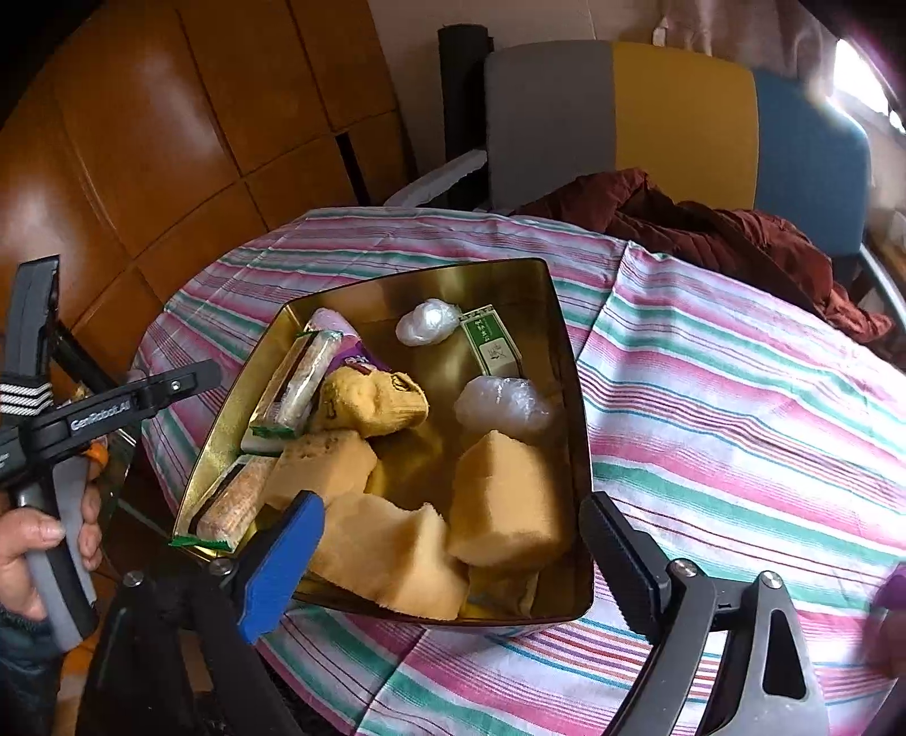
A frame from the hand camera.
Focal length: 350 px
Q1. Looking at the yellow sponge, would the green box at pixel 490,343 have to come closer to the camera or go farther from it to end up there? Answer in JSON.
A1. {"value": "closer"}

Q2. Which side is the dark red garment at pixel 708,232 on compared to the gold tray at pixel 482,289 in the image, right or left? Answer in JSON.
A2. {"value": "right"}

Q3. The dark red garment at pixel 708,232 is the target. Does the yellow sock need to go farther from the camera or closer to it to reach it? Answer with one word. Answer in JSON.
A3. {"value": "farther"}

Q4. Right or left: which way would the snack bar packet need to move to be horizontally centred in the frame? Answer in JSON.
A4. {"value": "right"}

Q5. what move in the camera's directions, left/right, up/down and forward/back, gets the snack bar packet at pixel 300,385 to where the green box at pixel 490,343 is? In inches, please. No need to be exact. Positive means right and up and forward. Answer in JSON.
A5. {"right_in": 6, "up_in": 1, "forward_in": 0}

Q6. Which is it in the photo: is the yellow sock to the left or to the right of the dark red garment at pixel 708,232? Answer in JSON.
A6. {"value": "left"}

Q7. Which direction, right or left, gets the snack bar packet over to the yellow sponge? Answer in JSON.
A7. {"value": "right"}

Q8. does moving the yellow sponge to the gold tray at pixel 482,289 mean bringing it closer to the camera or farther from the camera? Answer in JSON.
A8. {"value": "farther"}

